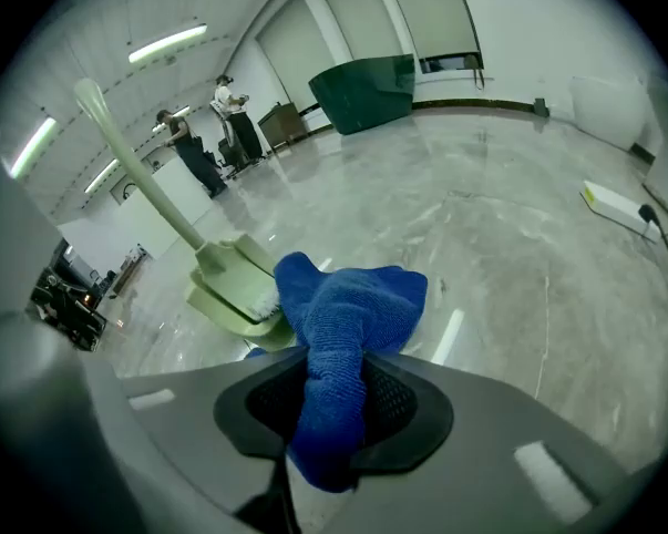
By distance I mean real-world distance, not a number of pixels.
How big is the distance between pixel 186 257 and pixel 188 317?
18.51 inches

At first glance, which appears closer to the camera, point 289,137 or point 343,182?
point 343,182

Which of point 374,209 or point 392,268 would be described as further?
point 374,209

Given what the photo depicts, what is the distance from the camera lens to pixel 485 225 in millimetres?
180

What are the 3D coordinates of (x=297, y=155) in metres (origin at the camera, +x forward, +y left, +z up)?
(1.188, 0.298, 0.897)

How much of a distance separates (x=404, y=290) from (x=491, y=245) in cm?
15.0

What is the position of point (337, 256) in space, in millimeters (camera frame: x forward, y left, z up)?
(248, -5, 16)

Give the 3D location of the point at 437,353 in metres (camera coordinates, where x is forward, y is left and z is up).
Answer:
(0.121, -0.089, -0.076)

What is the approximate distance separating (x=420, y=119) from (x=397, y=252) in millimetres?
1336

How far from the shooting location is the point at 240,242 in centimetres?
16.1

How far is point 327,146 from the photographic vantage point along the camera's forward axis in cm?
99.0

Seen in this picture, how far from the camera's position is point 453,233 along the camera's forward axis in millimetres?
195

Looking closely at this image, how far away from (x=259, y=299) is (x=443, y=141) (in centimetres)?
71.5

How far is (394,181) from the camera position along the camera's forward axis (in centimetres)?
34.1

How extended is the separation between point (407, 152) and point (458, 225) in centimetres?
40.3

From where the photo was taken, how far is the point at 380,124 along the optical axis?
1062 mm

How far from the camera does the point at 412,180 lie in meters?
0.319

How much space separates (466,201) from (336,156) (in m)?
0.635

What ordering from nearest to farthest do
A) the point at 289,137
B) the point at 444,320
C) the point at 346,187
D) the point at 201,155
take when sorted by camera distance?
the point at 444,320, the point at 346,187, the point at 201,155, the point at 289,137

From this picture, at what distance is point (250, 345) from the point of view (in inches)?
7.92

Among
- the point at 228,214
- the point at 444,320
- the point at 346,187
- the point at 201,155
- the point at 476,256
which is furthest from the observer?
the point at 201,155

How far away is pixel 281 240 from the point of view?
341 mm

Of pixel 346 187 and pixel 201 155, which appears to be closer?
pixel 346 187
